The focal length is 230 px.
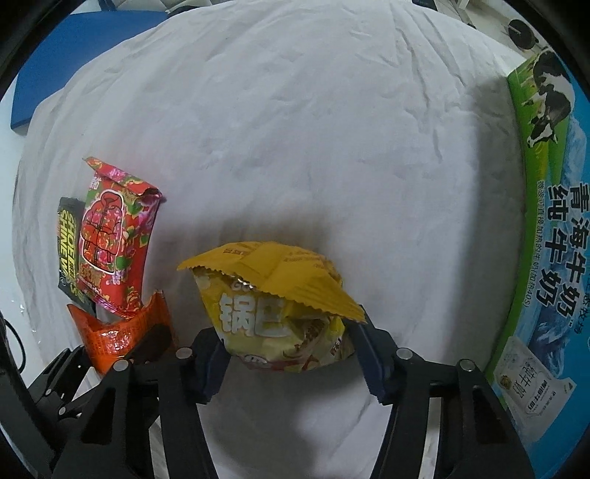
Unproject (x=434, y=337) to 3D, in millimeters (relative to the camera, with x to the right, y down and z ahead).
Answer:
(80, 49, 104)

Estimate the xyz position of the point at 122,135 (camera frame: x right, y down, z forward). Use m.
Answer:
(-0.131, -0.089, 0.121)

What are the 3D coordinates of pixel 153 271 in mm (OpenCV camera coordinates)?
(-89, 13, 125)

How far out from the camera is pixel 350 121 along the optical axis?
10.7 centimetres

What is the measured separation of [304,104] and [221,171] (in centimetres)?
6.0

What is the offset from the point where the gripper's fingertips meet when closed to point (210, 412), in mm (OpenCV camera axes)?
(-64, 87, 3)

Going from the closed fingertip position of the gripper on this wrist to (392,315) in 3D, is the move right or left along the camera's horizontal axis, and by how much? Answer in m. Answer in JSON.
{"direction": "right", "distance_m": 0.051}

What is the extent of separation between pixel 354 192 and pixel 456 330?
3.93 inches

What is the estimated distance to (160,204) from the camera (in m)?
0.122

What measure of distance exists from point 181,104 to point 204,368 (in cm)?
15.2

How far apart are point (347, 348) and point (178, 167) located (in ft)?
0.446

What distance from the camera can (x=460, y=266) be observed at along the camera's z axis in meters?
0.100

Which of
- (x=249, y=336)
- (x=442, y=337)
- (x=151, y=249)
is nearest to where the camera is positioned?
(x=249, y=336)

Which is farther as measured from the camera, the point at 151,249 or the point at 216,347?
the point at 151,249

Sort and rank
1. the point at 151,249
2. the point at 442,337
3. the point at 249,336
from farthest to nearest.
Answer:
1. the point at 151,249
2. the point at 442,337
3. the point at 249,336

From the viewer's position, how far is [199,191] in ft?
0.382

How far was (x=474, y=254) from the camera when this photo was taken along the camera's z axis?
98 millimetres

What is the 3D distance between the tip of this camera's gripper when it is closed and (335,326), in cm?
4.4

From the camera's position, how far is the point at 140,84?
11.4 cm

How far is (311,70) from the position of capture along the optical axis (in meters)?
0.104

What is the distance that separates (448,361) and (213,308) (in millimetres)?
136

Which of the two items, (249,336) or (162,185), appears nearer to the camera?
(249,336)

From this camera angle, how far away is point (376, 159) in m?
0.107

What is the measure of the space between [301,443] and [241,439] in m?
0.048

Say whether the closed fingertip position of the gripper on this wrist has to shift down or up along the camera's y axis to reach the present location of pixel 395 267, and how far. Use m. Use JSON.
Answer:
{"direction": "up", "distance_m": 0.028}

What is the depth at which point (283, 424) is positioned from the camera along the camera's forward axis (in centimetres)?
12.2

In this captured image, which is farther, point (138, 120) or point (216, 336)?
point (138, 120)
